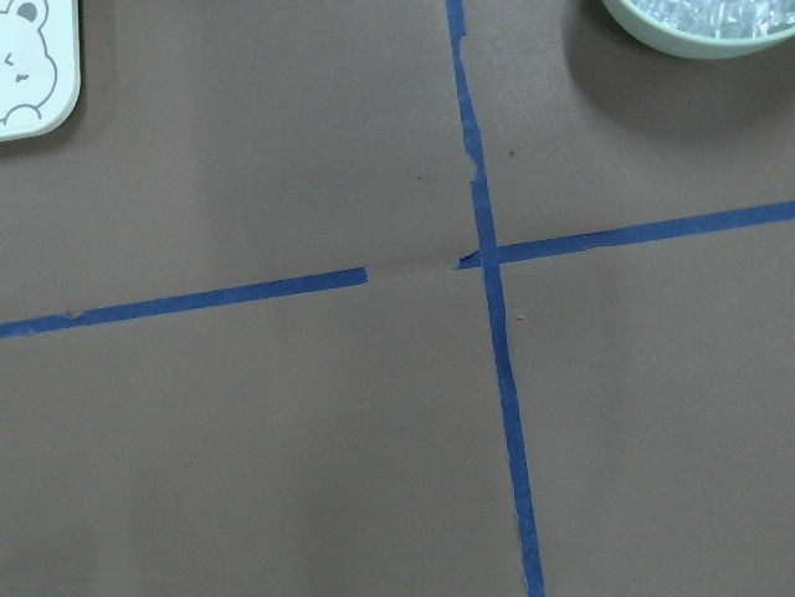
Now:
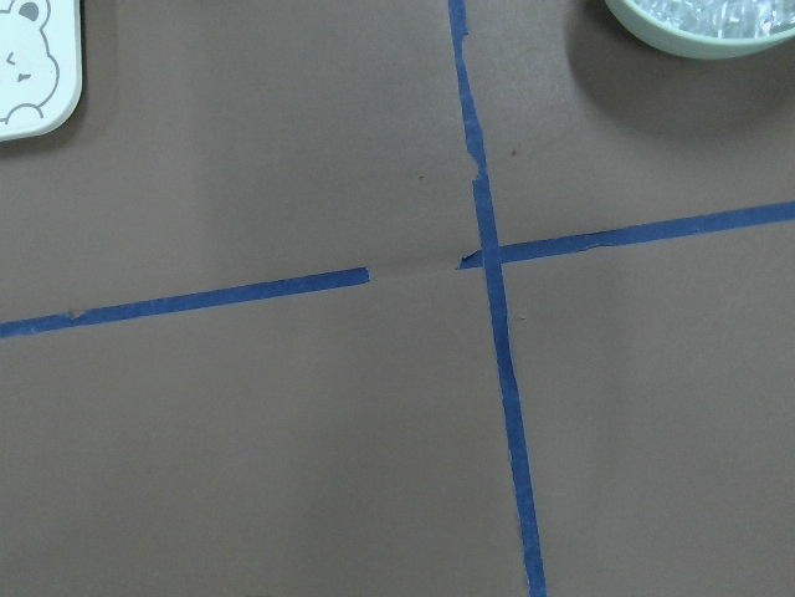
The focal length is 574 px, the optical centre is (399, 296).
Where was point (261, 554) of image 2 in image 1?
[259, 554]
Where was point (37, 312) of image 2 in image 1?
[36, 313]
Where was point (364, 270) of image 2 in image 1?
[362, 270]
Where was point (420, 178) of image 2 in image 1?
[418, 178]
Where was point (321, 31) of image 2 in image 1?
[319, 32]
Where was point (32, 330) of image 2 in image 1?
[31, 330]
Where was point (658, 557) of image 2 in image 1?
[657, 558]
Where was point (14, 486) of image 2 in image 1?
[12, 487]
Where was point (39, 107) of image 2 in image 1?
[37, 108]
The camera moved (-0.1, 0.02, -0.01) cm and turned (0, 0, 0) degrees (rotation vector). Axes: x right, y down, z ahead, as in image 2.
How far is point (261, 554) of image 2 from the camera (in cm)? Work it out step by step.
In image 1: (259, 554)
Lens distortion: small
Corrected for the turn = (259, 554) rotated by (0, 0, 0) degrees = (259, 554)
Parallax in x = 259 − 261 = -2 px, too small to triangulate
Estimated depth ≈ 33.9 cm
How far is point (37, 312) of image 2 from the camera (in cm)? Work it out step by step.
In image 1: (36, 313)
Lens distortion: small
Corrected for the turn = (36, 313) rotated by (0, 0, 0) degrees = (36, 313)
Parallax in x = 36 − 37 = -1 px, too small to triangulate
Estimated depth ≈ 37.0 cm
